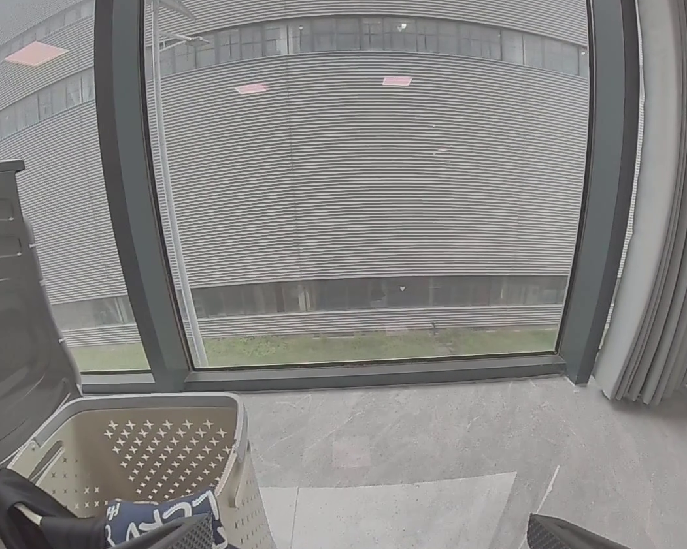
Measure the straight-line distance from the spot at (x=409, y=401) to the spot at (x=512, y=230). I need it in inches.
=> around 26.2 in
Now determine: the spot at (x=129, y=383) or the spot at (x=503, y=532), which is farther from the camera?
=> the spot at (x=129, y=383)
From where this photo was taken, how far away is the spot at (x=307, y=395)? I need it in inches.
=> around 43.2 in
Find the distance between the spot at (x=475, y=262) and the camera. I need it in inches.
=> around 43.4 in
